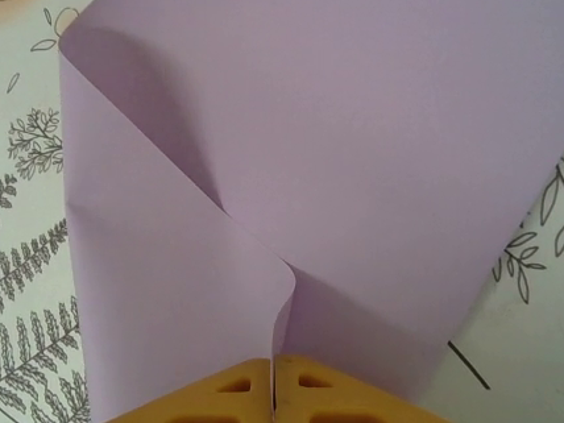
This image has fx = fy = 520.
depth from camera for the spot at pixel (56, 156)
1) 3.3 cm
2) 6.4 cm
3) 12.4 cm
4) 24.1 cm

3) 12.4 cm

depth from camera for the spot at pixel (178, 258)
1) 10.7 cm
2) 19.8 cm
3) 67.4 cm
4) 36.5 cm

1) 10.7 cm

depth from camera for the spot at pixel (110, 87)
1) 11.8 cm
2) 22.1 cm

1) 11.8 cm

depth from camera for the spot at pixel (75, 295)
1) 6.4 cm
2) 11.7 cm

2) 11.7 cm

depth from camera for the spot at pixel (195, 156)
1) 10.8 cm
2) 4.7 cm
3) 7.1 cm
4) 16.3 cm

1) 10.8 cm

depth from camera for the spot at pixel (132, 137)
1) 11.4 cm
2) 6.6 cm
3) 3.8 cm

1) 11.4 cm

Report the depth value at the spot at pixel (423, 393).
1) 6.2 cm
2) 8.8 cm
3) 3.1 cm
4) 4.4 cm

2) 8.8 cm

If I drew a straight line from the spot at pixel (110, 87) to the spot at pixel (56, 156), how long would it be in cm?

2.2 cm.

